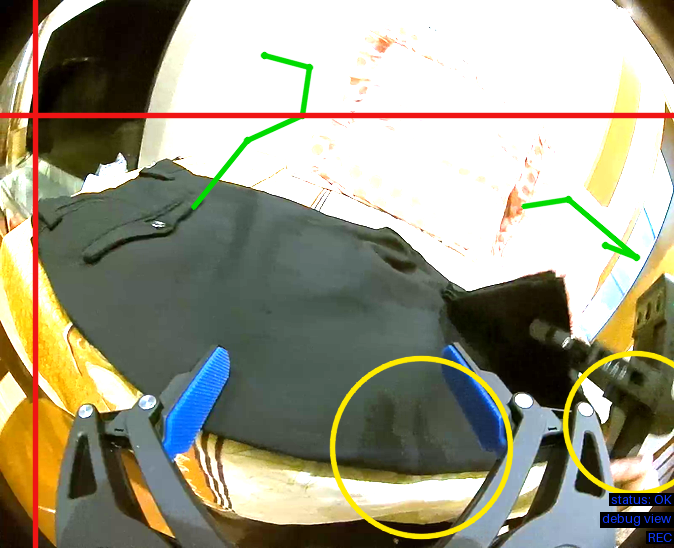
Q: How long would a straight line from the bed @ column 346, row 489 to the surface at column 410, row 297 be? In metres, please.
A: 0.169 metres
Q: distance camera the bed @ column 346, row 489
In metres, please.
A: 0.093 metres
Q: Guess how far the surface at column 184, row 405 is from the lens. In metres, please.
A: 0.066 metres
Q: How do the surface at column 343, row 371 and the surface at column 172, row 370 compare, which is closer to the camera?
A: the surface at column 172, row 370
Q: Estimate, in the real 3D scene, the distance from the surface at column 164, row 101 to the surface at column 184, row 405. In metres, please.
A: 0.849 metres
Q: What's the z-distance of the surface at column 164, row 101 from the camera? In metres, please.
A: 0.507 metres
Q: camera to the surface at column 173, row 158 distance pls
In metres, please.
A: 0.600 metres
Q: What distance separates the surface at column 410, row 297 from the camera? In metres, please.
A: 0.227 metres
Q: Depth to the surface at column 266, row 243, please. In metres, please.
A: 0.199 metres
